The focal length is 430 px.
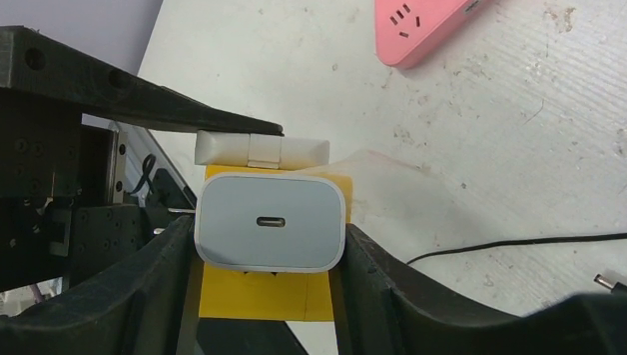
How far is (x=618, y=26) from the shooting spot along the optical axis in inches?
10.90

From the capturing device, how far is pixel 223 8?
539 mm

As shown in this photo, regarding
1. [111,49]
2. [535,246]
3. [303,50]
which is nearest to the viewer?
[535,246]

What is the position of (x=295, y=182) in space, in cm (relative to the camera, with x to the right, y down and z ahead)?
(-0.5, 0.1, 12.1)

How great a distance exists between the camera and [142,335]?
75 mm

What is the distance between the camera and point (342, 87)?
411 mm

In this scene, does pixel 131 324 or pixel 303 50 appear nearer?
pixel 131 324

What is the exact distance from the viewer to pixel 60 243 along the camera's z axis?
0.188 meters

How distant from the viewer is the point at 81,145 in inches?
8.05

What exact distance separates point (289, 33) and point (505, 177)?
0.265 metres

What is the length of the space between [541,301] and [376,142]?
171 millimetres

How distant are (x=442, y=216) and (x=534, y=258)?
68 millimetres

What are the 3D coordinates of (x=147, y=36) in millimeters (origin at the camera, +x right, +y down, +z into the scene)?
(-276, -234, 693)

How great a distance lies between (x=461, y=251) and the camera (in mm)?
334

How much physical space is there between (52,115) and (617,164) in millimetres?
309

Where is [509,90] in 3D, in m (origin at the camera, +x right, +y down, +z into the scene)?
(0.137, -0.061, 0.316)

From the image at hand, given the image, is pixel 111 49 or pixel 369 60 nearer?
pixel 369 60

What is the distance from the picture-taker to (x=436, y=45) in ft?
1.132

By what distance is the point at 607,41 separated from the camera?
0.280m

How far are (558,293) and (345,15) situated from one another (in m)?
0.286

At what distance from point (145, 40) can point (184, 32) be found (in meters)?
0.139

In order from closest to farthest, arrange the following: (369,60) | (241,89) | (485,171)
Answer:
1. (485,171)
2. (369,60)
3. (241,89)

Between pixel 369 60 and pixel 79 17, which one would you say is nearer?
pixel 369 60
